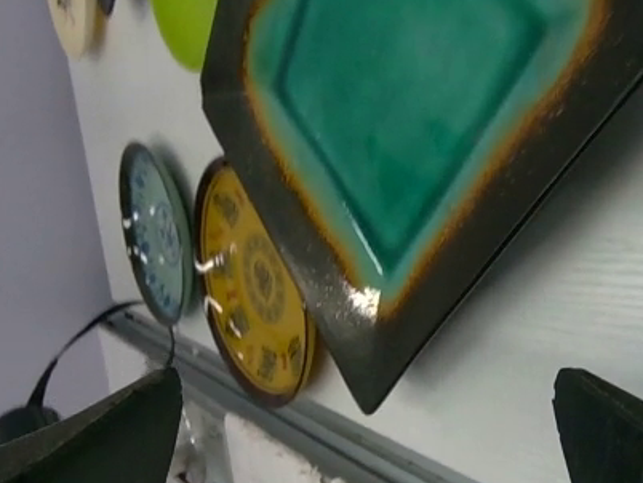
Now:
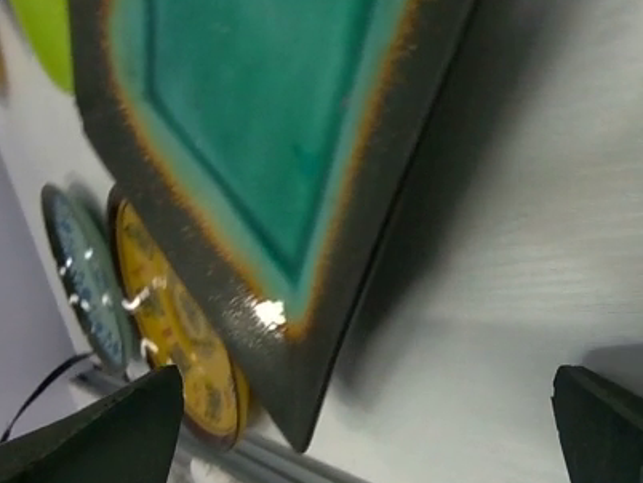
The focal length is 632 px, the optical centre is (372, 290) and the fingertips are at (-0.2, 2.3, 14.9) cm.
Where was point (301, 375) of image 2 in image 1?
[382, 349]
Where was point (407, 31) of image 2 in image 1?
[554, 98]
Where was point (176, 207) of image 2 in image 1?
[285, 188]
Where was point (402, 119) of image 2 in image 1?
[537, 164]
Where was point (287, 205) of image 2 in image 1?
[396, 207]
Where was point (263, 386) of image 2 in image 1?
[343, 352]
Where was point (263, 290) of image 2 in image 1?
[356, 272]
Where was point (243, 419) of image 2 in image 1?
[304, 381]
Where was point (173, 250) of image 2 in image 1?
[275, 224]
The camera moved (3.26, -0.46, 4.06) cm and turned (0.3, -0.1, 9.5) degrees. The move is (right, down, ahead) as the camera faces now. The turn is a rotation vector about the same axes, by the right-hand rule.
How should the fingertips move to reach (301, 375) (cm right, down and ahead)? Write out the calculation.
Same point in image 1: (382, 349)
Lens distortion: small
Without the rotation = (382, 349) rotated by (-0.3, 0.1, -9.5) degrees = (393, 350)
Disparity in x = 393 - 301 = 92 px
Pixels from centre = 393 - 372 = 21 px
Depth = (focal length · move right - pixels from centre · move ahead) / disparity = (632 · 3.26 - 21 · 4.06) / 92 = (2060.32 - 85.26) / 92 = 1975.06 / 92 = 21.5 cm
Right of the camera = (x - centre x) · depth / focal length = (301 - 372) · 21.5 / 632 = -2.4 cm
Down from the camera = (y - centre y) · depth / focal length = (375 - 290) · 21.5 / 632 = 2.9 cm
From the fingertips = (right, down, depth) - fingertips = (-2.4, 2.9, 21.5) - (-0.2, 2.3, 14.9) = (-2.2, 0.6, 6.6) cm
If I closed now, would that point be between the fingertips? no
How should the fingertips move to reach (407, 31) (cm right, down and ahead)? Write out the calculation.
Same point in image 1: (554, 98)
Lens distortion: small
Without the rotation = (554, 98) rotated by (-0.3, 0.1, -9.5) degrees = (521, 74)
Disparity in x = 521 - 407 = 114 px
Pixels from centre = 521 - 372 = 149 px
Depth = (focal length · move right - pixels from centre · move ahead) / disparity = (632 · 3.26 - 149 · 4.06) / 114 = (2060.32 - 604.94) / 114 = 1455.38 / 114 = 12.8 cm
Right of the camera = (x - centre x) · depth / focal length = (407 - 372) · 12.8 / 632 = 0.7 cm
Down from the camera = (y - centre y) · depth / focal length = (31 - 290) · 12.8 / 632 = -5.2 cm
From the fingertips = (right, down, depth) - fingertips = (0.7, -5.2, 12.8) - (-0.2, 2.3, 14.9) = (0.9, -7.5, -2.1) cm
If I closed now, would that point be between the fingertips? no
